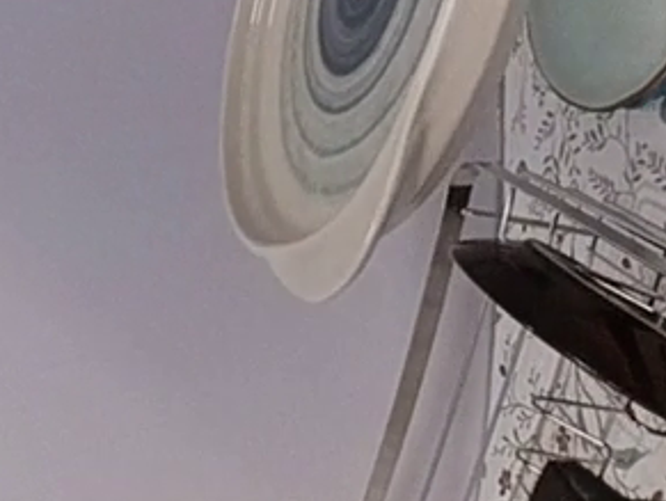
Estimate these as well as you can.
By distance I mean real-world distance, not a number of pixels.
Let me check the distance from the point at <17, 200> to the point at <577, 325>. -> 40.8 centimetres
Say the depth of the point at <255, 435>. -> 54.9 centimetres
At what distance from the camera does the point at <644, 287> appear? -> 41.2 centimetres
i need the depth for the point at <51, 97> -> 52.9 centimetres
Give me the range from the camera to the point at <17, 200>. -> 51.5 centimetres
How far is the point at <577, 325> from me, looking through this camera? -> 24.4 centimetres
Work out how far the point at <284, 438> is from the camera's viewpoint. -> 55.5 centimetres
